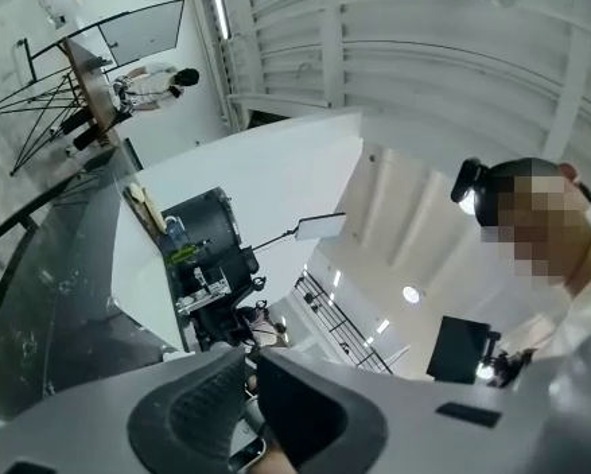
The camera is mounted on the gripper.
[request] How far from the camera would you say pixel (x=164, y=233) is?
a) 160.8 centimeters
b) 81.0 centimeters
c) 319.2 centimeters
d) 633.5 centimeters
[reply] b) 81.0 centimeters
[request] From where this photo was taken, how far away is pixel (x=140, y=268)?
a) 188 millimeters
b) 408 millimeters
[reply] b) 408 millimeters
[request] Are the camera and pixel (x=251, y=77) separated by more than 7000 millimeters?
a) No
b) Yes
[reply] a) No
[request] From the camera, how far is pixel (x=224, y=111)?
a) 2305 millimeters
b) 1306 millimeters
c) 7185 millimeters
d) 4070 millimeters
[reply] d) 4070 millimeters
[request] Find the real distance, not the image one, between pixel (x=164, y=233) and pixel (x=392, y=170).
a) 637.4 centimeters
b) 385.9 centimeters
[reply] a) 637.4 centimeters
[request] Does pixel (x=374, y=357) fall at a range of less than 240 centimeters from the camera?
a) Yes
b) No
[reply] b) No
